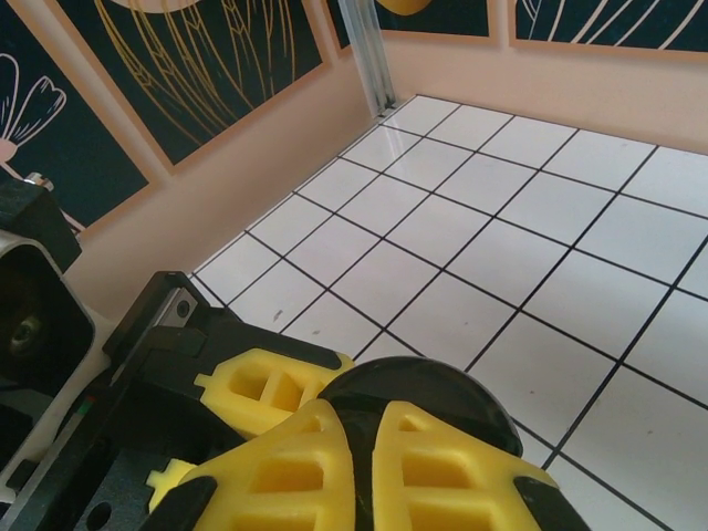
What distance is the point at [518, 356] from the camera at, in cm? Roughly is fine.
About 41 cm.
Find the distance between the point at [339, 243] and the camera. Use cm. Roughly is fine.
About 59 cm.
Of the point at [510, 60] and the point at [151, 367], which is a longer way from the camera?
The point at [510, 60].
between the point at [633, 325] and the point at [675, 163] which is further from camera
The point at [675, 163].
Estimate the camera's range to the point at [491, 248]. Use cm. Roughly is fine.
About 51 cm.
